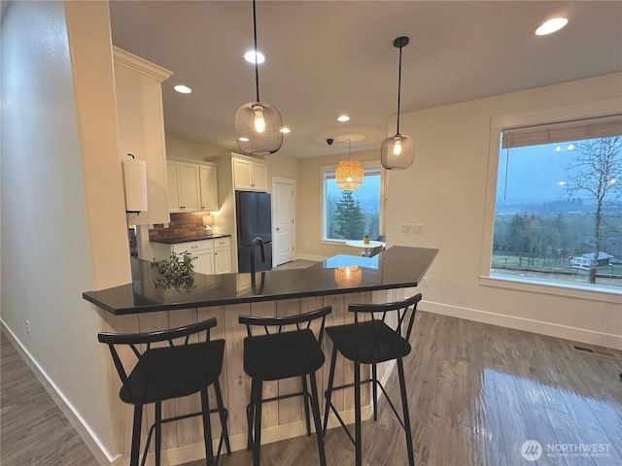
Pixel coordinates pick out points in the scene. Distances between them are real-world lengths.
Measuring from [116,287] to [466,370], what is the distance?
2.70m

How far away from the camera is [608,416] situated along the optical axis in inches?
67.6

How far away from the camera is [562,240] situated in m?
2.84

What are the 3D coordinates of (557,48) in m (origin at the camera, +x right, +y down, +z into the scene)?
(1.94, -1.46, 2.00)

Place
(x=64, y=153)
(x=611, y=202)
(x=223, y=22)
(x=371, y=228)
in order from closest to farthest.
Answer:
(x=64, y=153) < (x=223, y=22) < (x=611, y=202) < (x=371, y=228)

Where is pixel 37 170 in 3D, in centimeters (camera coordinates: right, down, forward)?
(-176, -40, 163)

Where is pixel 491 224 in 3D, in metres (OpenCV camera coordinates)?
(2.10, -0.10, 2.96)

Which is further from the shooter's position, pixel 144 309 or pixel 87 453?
pixel 87 453

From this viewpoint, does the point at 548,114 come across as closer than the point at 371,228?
Yes

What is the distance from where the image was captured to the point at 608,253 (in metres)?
2.62

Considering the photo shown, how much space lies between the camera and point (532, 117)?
8.84ft

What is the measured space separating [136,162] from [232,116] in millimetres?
2309

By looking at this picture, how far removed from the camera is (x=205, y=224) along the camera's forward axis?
505 cm

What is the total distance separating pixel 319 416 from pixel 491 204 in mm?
2922

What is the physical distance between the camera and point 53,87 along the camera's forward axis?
52.9 inches

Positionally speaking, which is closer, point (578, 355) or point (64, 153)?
point (64, 153)

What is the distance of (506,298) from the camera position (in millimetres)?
2951

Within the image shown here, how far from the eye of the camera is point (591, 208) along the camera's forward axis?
2.67 metres

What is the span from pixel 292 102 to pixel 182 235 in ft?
10.3

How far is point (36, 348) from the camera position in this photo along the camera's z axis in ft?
6.88

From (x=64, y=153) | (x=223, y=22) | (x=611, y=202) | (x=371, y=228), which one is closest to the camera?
(x=64, y=153)

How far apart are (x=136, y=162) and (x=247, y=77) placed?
4.99 feet

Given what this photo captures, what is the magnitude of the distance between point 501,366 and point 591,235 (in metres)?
1.78
